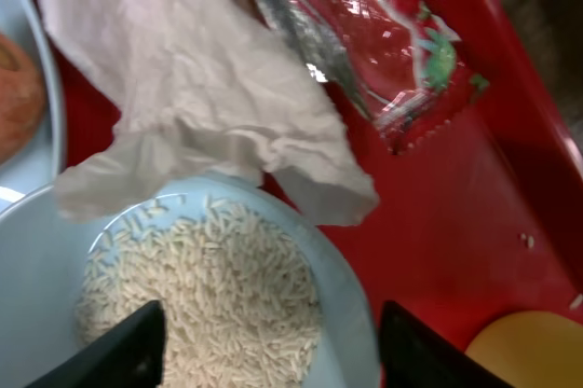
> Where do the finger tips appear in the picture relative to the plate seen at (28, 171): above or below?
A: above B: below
B
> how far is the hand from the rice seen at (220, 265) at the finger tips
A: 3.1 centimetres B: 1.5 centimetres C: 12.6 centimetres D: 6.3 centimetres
A
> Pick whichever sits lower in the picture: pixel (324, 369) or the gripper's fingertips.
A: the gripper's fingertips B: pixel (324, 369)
B
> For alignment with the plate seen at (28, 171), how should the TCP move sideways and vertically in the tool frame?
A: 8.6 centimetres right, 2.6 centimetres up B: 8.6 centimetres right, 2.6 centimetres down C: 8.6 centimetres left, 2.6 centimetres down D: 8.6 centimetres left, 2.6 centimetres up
D
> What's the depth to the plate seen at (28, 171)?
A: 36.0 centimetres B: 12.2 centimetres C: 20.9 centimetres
B
